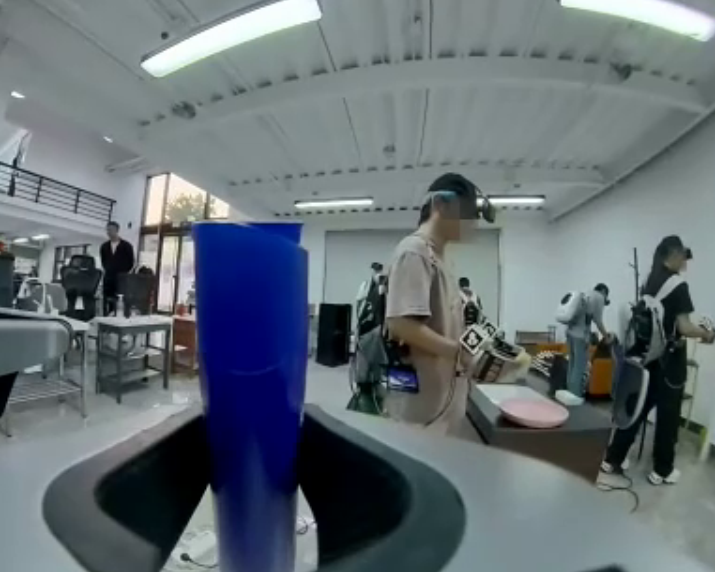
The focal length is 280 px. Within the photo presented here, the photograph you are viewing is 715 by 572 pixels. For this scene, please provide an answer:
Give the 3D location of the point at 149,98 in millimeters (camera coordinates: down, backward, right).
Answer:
(-1736, -1761, -1754)

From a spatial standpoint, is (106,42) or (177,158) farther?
(177,158)

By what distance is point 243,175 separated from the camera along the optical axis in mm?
3703

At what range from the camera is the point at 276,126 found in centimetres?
258.4

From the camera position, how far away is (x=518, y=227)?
4.919 metres

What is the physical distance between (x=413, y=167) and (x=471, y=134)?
97.1cm

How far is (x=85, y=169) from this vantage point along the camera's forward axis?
4184 mm

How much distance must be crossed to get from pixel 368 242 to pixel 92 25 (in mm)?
4578

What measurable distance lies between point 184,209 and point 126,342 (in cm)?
311.9

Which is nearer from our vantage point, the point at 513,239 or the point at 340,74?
the point at 340,74

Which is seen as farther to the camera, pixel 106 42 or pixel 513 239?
pixel 513 239

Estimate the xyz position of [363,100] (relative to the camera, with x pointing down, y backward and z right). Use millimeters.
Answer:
(-1639, -2310, 140)

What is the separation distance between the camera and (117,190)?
4.578 metres

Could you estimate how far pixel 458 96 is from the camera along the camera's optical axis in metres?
2.280

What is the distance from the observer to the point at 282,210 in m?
4.688

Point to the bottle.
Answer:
(252, 381)

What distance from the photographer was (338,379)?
12.724 feet

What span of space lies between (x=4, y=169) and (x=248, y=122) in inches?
273.18
